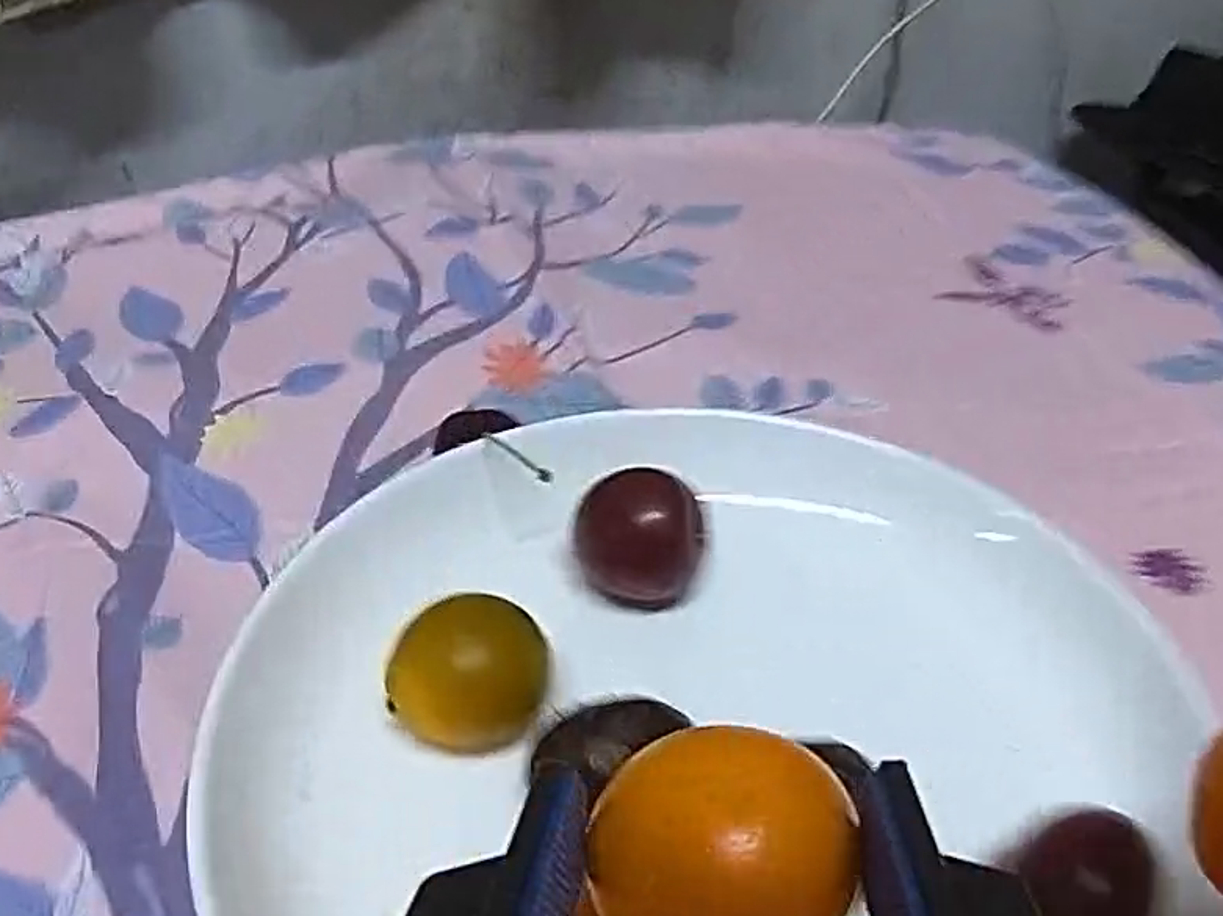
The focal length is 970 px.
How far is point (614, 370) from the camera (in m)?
0.361
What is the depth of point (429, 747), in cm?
23.2
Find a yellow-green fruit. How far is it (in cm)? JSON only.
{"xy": [465, 667], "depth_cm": 21.7}
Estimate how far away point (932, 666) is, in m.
0.276
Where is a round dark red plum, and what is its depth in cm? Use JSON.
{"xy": [638, 534], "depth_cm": 26.1}
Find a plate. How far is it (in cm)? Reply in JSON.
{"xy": [982, 652], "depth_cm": 27.8}
